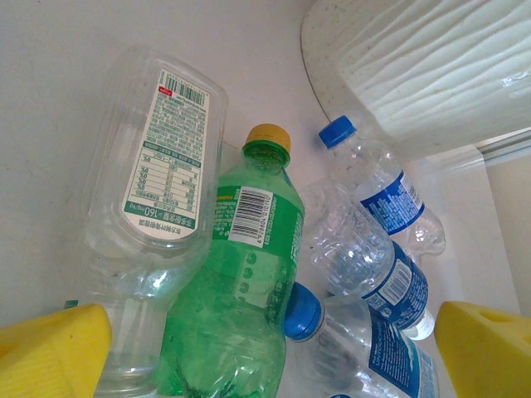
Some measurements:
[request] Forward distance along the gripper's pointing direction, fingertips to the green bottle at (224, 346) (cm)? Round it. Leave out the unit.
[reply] 3
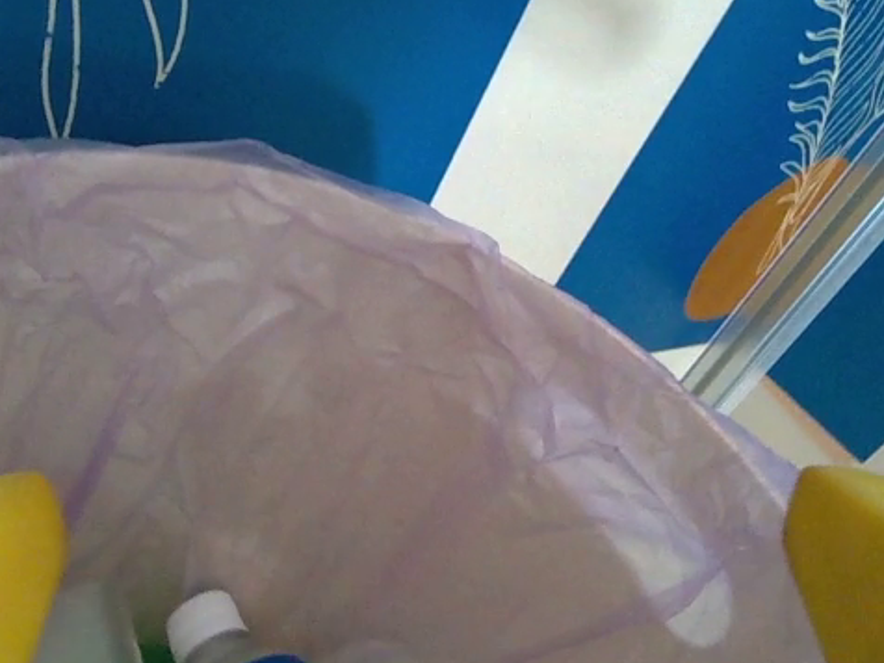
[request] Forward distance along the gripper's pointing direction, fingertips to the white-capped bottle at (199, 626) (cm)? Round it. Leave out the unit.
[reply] 13
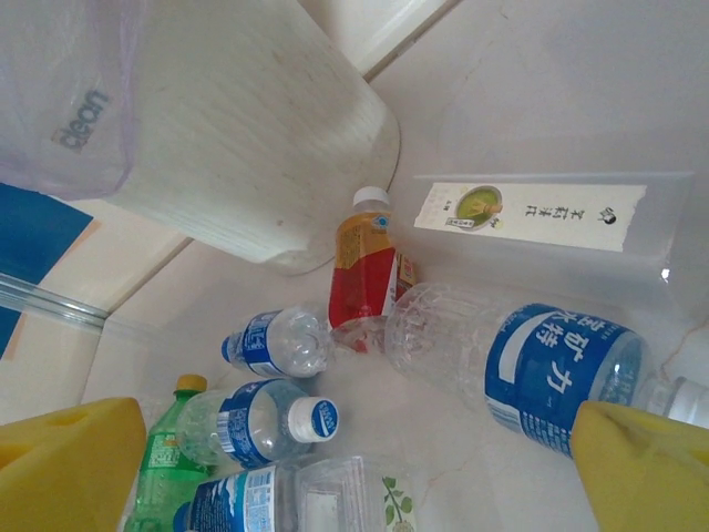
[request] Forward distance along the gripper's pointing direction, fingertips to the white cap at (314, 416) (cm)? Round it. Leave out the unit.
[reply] 15
